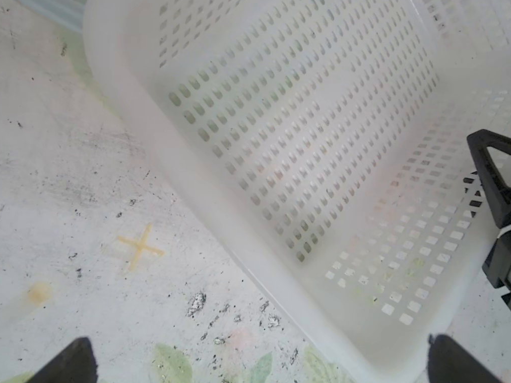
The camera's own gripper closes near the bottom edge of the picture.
1. Should the gripper go up or down in the onboard camera view so it's aimed squarely at the white basket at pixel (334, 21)?
A: up
B: down
A
2. Going 37 cm along the direction the fingers point: short of the white basket still?
A: Yes
B: No
B
3. In this wrist-cam shot, is the white basket right of the fingers?
A: No
B: Yes
B
